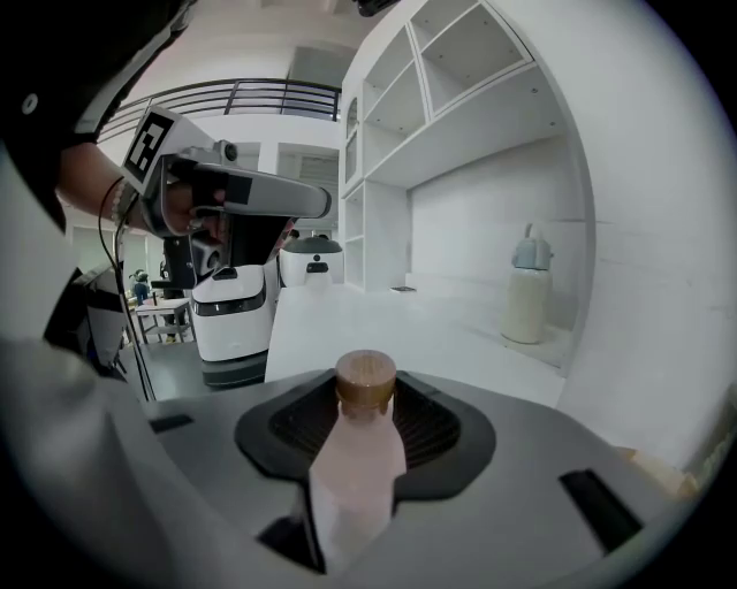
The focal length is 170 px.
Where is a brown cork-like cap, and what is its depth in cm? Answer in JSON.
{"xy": [364, 373], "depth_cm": 9.2}
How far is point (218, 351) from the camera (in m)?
0.95
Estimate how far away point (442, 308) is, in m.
0.52
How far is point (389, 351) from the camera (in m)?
0.29
